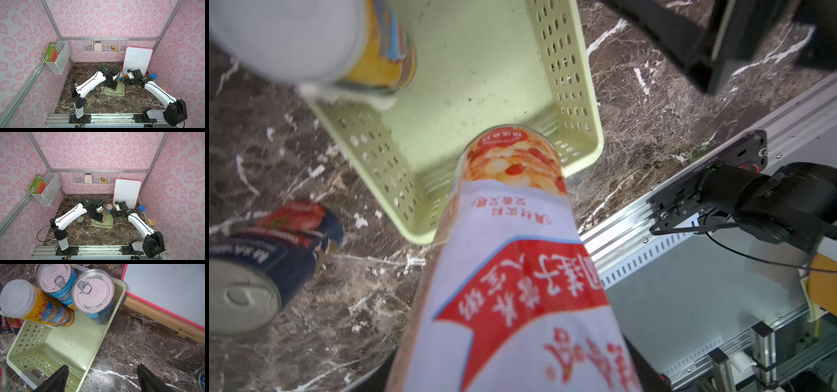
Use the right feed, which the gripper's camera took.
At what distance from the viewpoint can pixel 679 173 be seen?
1.144 ft

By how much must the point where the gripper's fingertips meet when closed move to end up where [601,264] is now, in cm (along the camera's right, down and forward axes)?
(14.9, 6.3, 28.7)

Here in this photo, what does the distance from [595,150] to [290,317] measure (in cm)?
45.0

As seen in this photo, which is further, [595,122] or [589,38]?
[589,38]

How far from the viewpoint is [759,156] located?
0.354 meters

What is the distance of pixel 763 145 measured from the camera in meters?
0.349

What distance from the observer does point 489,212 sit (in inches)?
2.76

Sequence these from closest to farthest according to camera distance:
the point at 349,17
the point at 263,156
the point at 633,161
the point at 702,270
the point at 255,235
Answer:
the point at 349,17
the point at 255,235
the point at 263,156
the point at 633,161
the point at 702,270

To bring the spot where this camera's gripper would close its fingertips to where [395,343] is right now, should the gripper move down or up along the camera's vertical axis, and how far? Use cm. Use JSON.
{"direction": "down", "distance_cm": 17.4}

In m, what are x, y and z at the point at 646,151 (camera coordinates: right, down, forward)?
(0.192, -0.060, 0.322)

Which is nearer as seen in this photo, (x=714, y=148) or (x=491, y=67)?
(x=491, y=67)

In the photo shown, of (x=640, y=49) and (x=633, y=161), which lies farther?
(x=633, y=161)

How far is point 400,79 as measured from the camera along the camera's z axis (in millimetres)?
186

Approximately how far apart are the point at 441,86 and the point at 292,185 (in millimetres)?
201

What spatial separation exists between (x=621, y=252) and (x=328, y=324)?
467 mm

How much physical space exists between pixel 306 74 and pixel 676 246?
511mm

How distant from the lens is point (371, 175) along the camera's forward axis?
0.190 meters

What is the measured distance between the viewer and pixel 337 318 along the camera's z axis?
0.321 m

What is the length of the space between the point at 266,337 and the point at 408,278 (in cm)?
21.0

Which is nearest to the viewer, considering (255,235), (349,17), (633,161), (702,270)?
(349,17)

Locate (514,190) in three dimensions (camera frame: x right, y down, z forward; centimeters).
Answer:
(-0.1, -0.2, 7.7)

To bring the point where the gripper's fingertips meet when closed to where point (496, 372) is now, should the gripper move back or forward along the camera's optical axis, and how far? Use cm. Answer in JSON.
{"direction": "back", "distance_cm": 5.3}

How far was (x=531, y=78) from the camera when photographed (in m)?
0.255

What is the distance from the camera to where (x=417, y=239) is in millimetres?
213

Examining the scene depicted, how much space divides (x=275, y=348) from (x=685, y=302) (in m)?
0.719

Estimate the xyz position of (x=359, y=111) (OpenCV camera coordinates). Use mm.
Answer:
(-146, -73, 205)

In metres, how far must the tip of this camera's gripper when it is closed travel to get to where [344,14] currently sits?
0.148
